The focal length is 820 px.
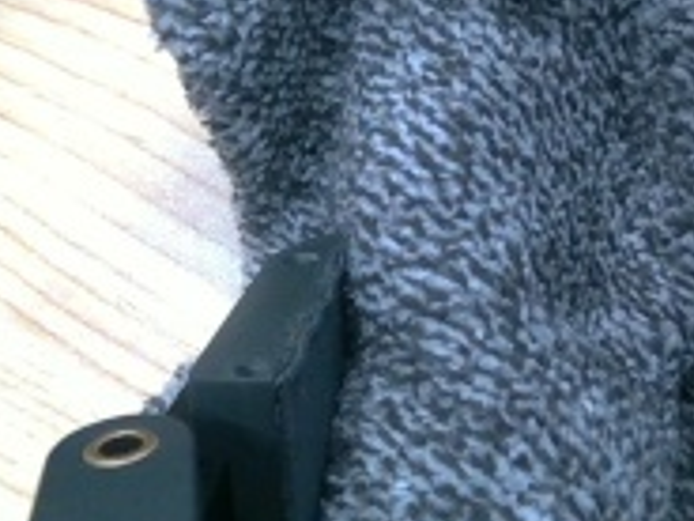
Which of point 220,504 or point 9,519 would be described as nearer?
point 220,504

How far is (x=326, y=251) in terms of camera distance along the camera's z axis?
0.276ft

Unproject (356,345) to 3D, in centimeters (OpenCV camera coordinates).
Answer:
(0.1, 0.8, 7.9)

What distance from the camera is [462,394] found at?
2.73 inches

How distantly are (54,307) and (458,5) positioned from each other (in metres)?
0.083

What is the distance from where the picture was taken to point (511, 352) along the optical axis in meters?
0.070

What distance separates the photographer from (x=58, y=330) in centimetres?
13.3

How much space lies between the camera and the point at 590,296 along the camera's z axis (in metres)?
0.078

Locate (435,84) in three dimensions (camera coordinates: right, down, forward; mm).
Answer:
(9, -17, 80)

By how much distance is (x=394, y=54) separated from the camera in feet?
0.275

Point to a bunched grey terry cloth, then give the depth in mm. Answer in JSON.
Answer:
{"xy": [669, 137], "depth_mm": 79}

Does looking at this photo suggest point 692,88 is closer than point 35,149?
Yes

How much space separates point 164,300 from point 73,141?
4.0 cm

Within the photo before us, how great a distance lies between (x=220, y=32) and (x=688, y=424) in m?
0.062

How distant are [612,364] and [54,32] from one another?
0.447ft

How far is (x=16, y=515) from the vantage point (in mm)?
119

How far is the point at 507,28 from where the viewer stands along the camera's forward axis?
0.082 meters
